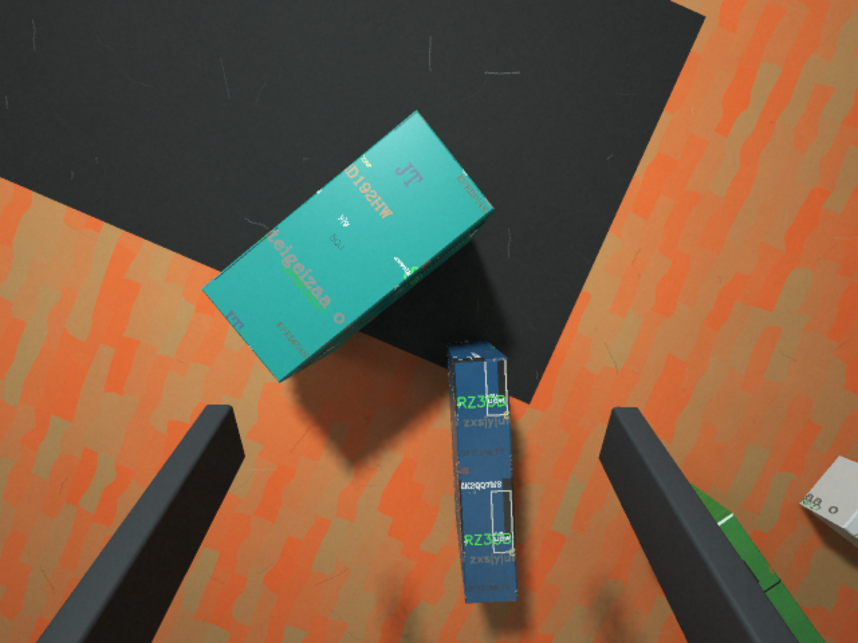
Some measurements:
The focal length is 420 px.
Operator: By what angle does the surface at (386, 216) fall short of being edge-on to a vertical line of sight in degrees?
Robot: 90
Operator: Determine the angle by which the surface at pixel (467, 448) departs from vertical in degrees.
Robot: 90
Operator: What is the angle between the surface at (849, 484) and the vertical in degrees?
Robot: 0
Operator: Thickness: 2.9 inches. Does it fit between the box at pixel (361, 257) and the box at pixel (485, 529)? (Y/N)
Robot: N
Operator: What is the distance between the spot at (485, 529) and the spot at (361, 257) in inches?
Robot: 5.2
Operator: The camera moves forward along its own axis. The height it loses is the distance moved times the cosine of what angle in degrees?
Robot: 4
